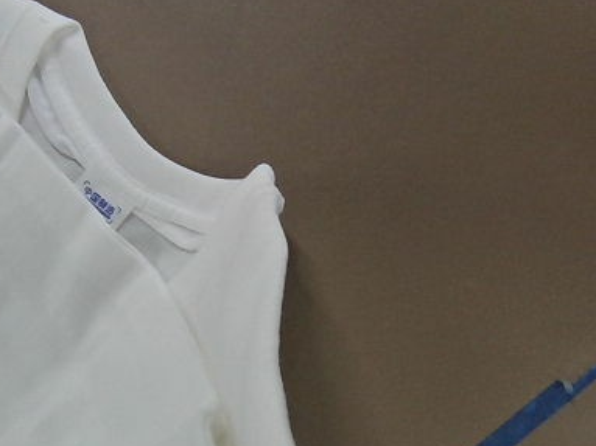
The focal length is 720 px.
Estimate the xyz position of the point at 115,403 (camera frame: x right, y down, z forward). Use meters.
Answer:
(-0.077, 0.077, 0.298)

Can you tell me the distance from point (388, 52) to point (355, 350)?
0.458 ft

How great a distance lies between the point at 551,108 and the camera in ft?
1.112

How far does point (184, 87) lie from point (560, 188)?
17.9cm

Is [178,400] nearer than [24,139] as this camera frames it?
Yes

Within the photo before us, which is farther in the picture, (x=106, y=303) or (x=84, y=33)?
(x=84, y=33)

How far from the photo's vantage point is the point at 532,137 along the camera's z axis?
33.8cm

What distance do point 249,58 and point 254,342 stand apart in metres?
0.146

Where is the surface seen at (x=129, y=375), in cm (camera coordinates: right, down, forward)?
(-7.1, 6.5, 30.0)

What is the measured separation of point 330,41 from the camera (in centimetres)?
34.5

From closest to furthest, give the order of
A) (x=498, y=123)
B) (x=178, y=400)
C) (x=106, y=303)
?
(x=178, y=400) < (x=106, y=303) < (x=498, y=123)

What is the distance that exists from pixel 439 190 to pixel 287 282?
8.1 cm

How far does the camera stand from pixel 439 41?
344mm

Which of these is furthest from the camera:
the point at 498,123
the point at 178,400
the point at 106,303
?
the point at 498,123

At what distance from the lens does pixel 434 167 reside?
33.7cm

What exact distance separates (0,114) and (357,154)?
172mm

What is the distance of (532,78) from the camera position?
341 millimetres

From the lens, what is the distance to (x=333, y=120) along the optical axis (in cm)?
34.0

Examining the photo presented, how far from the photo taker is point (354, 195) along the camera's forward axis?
0.336 metres

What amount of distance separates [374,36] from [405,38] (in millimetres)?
14

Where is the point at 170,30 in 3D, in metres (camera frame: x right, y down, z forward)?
(-0.062, -0.094, 0.347)

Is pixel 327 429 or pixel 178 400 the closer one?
pixel 178 400

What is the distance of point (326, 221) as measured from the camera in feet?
1.098
